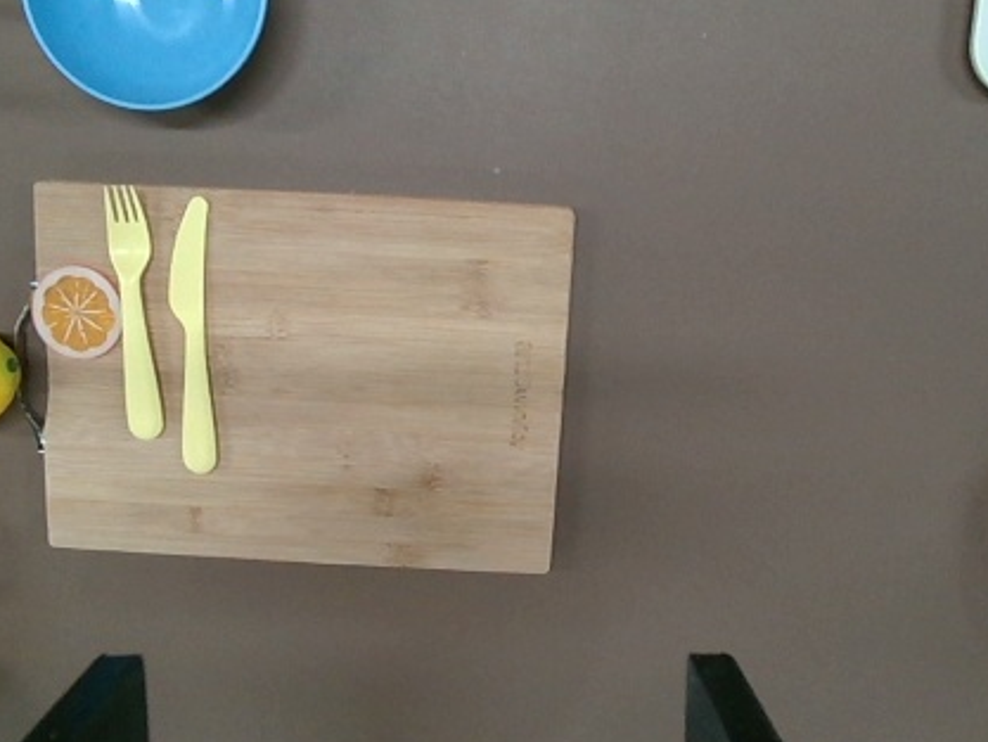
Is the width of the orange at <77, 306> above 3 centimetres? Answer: yes
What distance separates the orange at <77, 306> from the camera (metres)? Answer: 0.562
